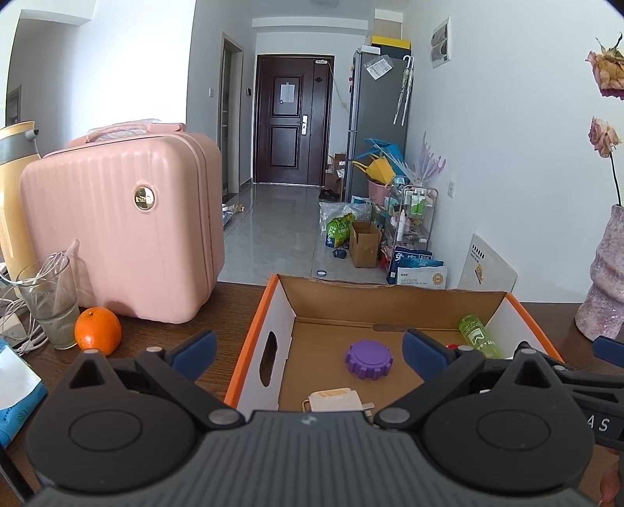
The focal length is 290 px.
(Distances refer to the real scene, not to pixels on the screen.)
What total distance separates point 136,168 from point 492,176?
1361 mm

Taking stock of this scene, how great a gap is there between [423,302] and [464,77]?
161.5 cm

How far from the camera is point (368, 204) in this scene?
257.2 cm

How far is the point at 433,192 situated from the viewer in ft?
5.705

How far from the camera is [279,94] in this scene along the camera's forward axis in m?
3.933

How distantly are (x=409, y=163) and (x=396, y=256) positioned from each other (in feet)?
3.577

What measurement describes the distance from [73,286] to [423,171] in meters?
2.219

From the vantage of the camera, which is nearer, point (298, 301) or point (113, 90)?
point (298, 301)

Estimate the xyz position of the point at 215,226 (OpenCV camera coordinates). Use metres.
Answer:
(-0.126, -0.045, 0.375)

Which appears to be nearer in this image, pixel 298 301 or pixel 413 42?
pixel 298 301

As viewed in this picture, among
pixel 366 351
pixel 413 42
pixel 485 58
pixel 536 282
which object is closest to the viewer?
pixel 366 351

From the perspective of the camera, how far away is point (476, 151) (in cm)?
124.7

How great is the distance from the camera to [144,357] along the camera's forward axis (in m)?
0.083

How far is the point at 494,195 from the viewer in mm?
1098

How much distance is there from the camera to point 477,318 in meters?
0.356

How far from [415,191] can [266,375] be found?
1719 mm

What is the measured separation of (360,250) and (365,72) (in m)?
1.707

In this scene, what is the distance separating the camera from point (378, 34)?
8.505 ft

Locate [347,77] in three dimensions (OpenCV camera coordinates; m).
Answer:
(0.556, -2.716, 3.722)

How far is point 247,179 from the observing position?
14.385 ft

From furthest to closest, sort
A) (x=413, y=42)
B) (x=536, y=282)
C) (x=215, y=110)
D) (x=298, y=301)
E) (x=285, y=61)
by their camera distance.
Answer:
(x=285, y=61)
(x=215, y=110)
(x=413, y=42)
(x=536, y=282)
(x=298, y=301)

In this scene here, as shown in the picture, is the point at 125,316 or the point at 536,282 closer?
the point at 125,316

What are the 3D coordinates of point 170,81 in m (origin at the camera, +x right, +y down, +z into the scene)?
(-1.214, -1.549, 1.976)
